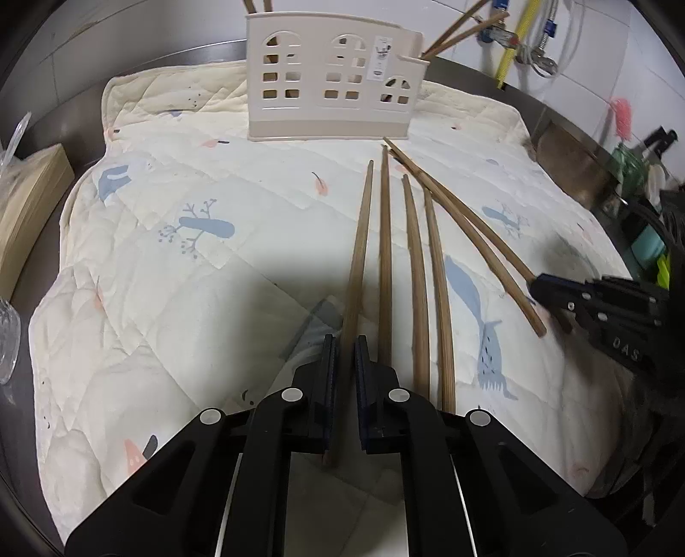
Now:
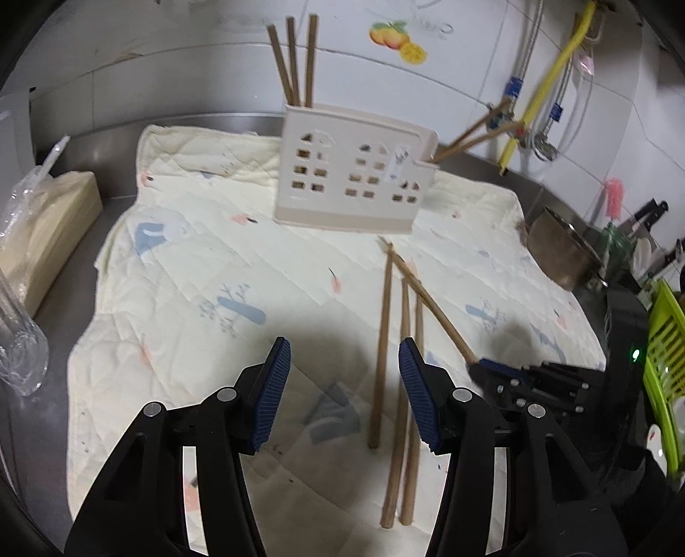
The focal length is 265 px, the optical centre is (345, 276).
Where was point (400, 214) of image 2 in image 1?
[392, 117]
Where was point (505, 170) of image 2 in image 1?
[504, 84]
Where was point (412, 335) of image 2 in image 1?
[423, 236]
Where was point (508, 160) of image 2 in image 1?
[505, 73]
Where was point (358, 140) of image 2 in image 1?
[330, 35]
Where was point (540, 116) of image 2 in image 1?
[534, 31]
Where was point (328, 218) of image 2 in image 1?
[308, 126]
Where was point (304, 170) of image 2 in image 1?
[274, 76]
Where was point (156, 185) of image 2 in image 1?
[122, 135]
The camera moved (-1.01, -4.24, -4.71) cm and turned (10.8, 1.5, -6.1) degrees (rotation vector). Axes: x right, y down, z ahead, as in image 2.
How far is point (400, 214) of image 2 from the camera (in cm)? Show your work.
In image 1: (392, 117)
Lens distortion: too large to triangulate
Depth ≈ 33.7 cm
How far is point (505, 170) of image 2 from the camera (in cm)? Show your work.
In image 1: (504, 84)
Lens distortion: too large to triangulate
Depth ≈ 46.3 cm
